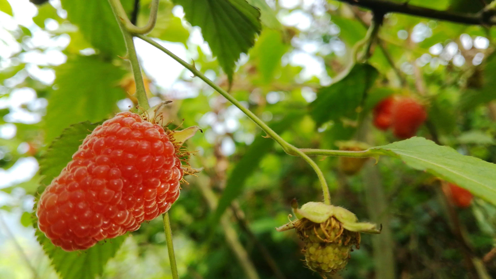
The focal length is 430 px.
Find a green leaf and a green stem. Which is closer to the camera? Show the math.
Green leaf: pixel (249, 166), depth ≈ 11.1 cm
Green stem: pixel (249, 115), depth ≈ 6.2 cm
Compare the depths: 6.2 < 11.1
Answer: green stem
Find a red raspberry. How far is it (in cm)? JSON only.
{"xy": [111, 183], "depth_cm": 6.0}
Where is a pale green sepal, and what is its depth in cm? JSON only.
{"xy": [315, 211], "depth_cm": 6.8}
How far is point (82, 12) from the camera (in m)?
0.098
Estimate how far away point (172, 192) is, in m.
0.065
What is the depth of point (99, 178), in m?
0.060
